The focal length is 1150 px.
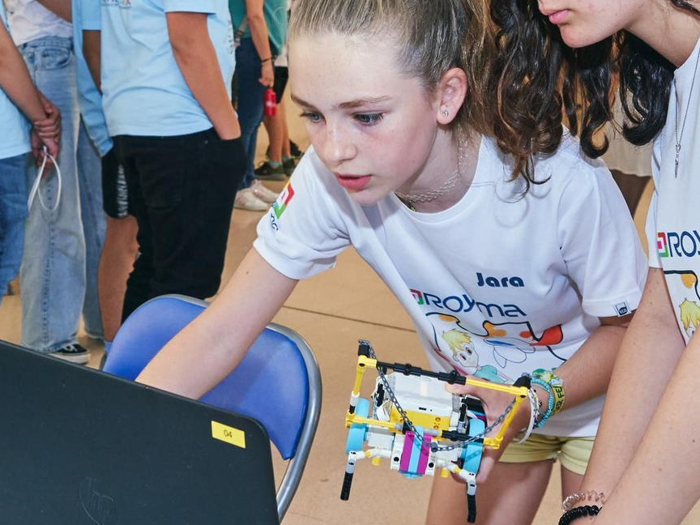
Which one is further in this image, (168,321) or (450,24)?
(168,321)

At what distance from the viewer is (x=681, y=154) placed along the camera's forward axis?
40.7 inches

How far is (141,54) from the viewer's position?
320 cm

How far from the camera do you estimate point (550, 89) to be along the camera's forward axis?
4.00 feet

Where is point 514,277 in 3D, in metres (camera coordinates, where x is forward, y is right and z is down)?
(1.37, 0.20, 0.02)

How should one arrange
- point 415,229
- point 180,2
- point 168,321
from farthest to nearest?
point 180,2
point 168,321
point 415,229

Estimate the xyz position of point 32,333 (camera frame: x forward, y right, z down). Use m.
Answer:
(3.79, -1.02, 0.22)

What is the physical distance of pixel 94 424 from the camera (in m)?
0.99

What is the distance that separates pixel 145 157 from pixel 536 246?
2085mm

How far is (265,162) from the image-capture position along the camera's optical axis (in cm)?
782

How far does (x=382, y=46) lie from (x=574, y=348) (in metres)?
0.51

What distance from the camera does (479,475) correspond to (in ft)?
3.73

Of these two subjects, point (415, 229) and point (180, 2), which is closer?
point (415, 229)

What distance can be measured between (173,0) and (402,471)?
2.23 meters

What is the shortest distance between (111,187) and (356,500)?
4.43 feet

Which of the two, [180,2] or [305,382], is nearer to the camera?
[305,382]

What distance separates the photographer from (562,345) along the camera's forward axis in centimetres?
150

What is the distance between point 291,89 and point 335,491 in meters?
1.88

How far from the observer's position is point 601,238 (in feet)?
4.41

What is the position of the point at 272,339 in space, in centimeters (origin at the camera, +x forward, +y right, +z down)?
(168, -11, 11)

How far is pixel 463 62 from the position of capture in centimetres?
131

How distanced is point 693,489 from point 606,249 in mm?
498

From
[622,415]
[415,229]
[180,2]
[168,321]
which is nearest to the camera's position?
[622,415]
